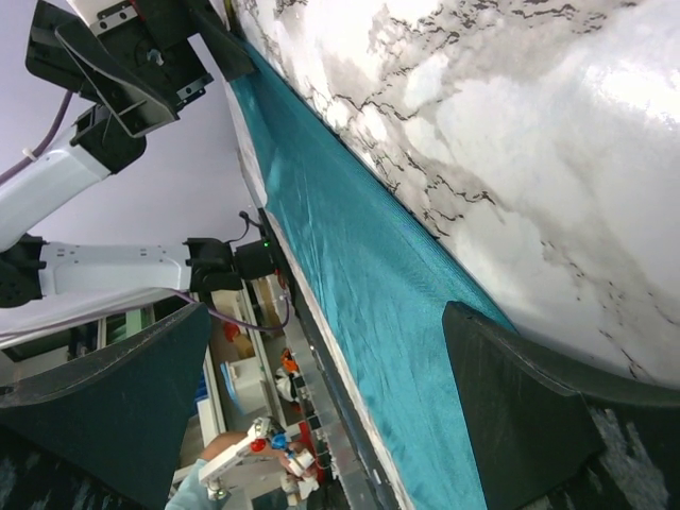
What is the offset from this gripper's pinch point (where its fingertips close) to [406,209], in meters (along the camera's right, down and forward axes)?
(0.031, -0.038, 0.015)

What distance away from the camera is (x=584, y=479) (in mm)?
66

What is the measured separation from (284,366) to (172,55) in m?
2.283

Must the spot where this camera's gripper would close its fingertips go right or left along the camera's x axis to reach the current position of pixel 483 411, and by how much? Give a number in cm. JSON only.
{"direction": "right", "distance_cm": 4.4}

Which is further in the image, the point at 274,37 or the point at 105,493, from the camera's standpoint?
the point at 274,37

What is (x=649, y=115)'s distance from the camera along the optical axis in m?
0.066

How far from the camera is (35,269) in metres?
0.538

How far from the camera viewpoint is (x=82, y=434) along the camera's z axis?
0.076 m

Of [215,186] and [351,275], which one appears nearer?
[351,275]

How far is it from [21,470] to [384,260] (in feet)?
0.528

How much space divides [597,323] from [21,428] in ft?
0.353

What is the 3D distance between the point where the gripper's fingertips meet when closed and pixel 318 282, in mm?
259

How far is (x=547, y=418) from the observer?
0.251 feet

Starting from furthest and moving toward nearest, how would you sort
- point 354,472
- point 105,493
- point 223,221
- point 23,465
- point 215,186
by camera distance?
point 223,221
point 215,186
point 354,472
point 105,493
point 23,465

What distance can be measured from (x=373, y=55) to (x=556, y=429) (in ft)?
0.433

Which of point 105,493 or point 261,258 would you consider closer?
point 105,493

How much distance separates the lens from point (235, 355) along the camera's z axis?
270.8cm

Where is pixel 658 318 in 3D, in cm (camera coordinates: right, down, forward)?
(5.7, 1.1, 7.5)

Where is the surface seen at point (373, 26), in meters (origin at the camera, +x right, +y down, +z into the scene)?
(0.011, -0.080, 0.144)

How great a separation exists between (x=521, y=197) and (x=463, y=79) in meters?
0.034

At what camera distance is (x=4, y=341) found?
905mm

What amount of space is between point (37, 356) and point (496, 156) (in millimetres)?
3805

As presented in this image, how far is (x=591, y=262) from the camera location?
0.086 metres

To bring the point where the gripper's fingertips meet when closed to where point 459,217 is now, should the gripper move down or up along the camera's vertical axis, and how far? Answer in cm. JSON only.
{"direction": "up", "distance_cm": 3.2}

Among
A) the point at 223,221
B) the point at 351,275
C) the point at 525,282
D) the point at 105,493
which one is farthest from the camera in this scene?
the point at 223,221

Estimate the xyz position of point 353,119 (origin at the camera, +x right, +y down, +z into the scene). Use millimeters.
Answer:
(5, -62, 188)

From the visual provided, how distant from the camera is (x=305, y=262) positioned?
0.452m
